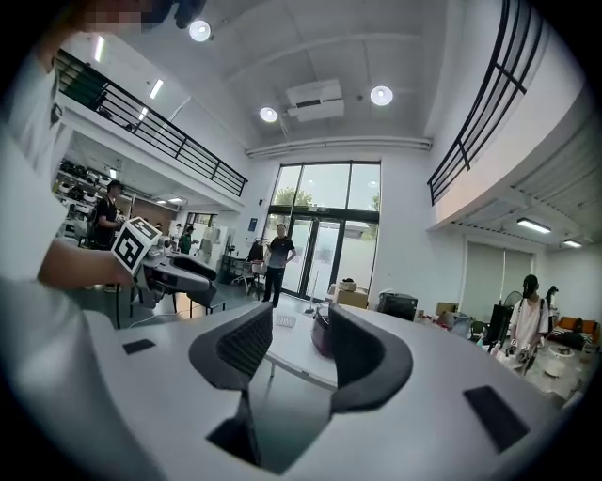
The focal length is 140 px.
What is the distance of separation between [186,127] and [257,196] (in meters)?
3.126

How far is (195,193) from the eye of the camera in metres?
3.882

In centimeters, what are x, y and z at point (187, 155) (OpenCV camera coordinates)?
(-315.4, -224.0, 300.5)

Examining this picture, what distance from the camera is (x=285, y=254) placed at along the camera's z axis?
10.530 ft

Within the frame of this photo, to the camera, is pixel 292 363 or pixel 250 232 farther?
pixel 250 232

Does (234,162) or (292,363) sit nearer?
(292,363)

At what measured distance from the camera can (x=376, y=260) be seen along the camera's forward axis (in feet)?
10.511

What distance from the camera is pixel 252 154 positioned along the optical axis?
16.256 ft

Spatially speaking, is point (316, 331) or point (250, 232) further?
point (250, 232)

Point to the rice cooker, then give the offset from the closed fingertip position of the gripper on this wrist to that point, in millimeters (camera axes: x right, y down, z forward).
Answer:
[320,335], offset (101, 450, 523)

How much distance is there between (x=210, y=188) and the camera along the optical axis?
150.09 inches

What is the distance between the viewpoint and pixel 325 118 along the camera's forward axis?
406.4cm

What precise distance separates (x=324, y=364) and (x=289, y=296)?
141.24 inches

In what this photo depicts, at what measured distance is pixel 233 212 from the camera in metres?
5.150

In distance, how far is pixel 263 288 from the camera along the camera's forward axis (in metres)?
3.774

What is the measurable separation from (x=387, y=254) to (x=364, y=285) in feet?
3.213

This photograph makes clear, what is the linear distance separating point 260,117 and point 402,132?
486.4cm

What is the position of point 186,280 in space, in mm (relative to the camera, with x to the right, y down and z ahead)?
(-201, 77, 204)
